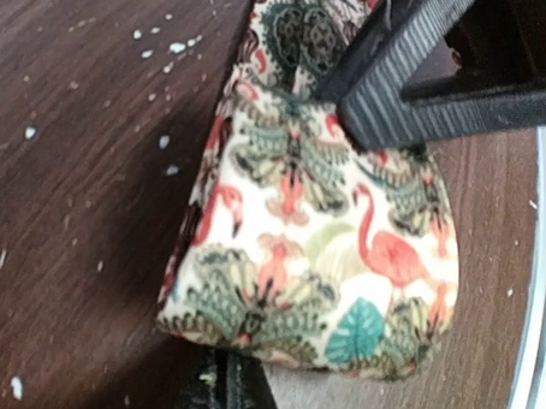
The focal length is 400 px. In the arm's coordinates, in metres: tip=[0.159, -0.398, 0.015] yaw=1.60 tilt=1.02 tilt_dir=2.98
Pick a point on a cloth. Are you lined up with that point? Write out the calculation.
Cloth: at (314, 260)
Going straight down, the gripper lands at: (226, 355)
Gap right in the image ≈ 0.005 m
Gap up in the image ≈ 0.015 m
Image right, in the arm's axes = (cos(yaw), sin(yaw)) = (cos(1.60), sin(1.60)) = (-0.029, 1.000)
Image up, in the arm's axes = (-sin(yaw), cos(yaw)) = (-1.000, -0.029)
Move = gap right · image right + gap up · image up = 0.005 · (-0.029, 1.000) + 0.015 · (-1.000, -0.029) = (-0.015, 0.005) m
New position = tip + move = (0.159, -0.398) + (-0.015, 0.005) = (0.144, -0.393) m
Distance to move = √((-0.015)² + 0.005²) = 0.016 m
Lined up (within 0.02 m)? 0.016 < 0.02, so yes
